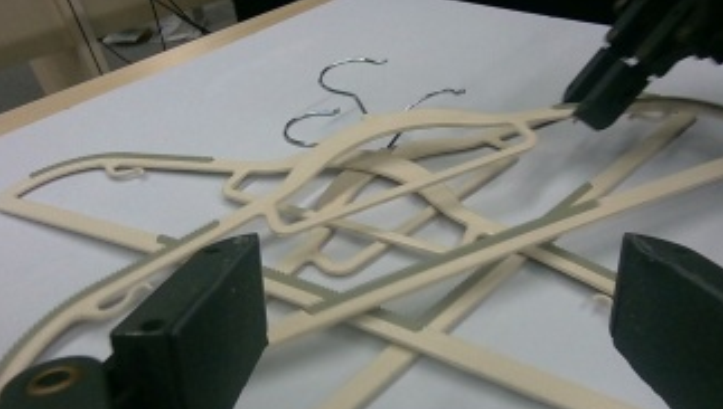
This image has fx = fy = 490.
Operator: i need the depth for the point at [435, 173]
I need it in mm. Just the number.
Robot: 305
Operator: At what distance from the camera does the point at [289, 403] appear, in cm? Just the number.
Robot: 19
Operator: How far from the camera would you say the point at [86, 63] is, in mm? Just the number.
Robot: 1569
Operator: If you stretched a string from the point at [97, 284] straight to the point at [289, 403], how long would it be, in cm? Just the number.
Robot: 12
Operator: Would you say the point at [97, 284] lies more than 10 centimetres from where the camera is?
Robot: yep
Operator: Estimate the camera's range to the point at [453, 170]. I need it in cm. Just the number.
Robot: 29
